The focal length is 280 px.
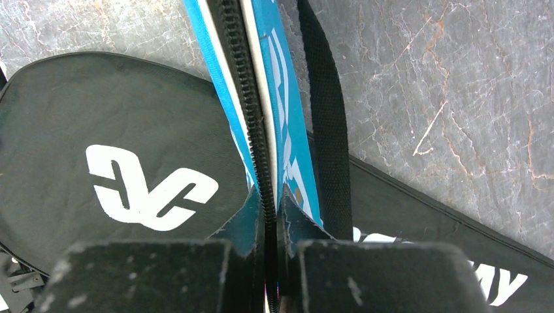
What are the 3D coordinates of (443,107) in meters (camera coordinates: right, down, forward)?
(0.186, -0.056, 0.310)

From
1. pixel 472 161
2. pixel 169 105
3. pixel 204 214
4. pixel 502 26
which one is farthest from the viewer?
pixel 472 161

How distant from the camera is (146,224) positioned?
260mm

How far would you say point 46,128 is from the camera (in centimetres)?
22.8

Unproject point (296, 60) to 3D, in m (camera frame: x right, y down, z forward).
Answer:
(0.020, -0.092, 0.269)

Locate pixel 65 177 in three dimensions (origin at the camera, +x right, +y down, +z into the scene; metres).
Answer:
(-0.179, 0.017, 0.238)

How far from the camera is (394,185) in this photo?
30.8 cm

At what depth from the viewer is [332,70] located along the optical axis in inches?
10.91

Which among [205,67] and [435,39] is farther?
[435,39]

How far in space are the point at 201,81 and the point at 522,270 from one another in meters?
0.44

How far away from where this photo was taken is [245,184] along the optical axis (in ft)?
0.88

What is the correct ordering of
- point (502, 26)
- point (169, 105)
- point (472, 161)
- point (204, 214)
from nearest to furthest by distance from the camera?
point (169, 105) → point (204, 214) → point (502, 26) → point (472, 161)

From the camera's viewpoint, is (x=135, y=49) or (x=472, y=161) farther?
(x=472, y=161)

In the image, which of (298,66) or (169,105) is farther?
(298,66)

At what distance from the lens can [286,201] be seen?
11.4 centimetres

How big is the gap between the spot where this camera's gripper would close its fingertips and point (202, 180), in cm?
12.9

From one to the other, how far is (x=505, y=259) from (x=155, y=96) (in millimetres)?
441

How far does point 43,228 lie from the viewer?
0.24 meters

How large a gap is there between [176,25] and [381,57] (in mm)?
199

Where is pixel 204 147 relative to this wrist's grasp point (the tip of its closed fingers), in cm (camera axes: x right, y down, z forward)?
(-6.2, -2.6, 10.5)

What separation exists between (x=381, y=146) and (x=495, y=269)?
0.22 meters

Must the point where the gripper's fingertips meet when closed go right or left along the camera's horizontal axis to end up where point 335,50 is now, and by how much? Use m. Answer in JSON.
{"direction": "right", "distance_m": 0.060}

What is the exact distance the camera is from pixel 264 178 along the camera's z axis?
101 mm

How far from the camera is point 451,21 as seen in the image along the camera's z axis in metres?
0.28

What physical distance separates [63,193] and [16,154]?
4.6 centimetres

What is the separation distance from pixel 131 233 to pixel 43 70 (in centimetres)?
15.4

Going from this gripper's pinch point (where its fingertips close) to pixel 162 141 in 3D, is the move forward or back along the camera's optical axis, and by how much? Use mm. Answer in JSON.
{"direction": "forward", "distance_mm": 97}
